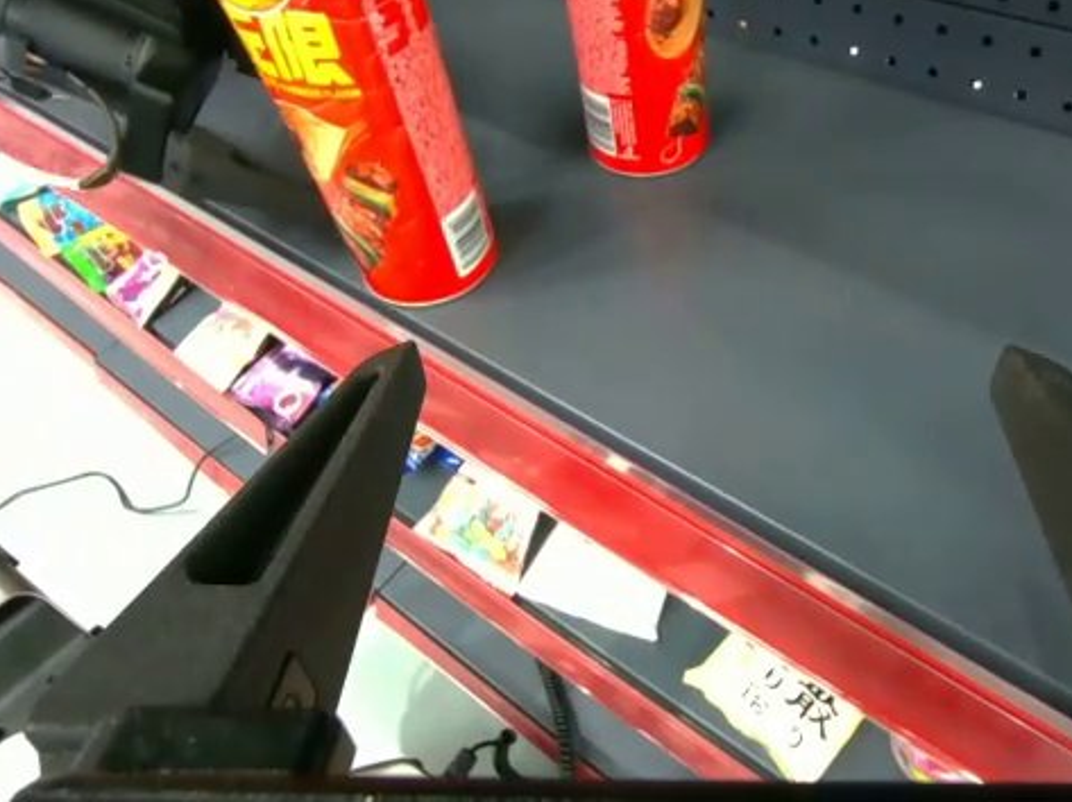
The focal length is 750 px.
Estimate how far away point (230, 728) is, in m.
0.06
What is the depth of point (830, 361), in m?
0.31
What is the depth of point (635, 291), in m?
0.34
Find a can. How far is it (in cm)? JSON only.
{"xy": [341, 41], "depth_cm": 24.0}
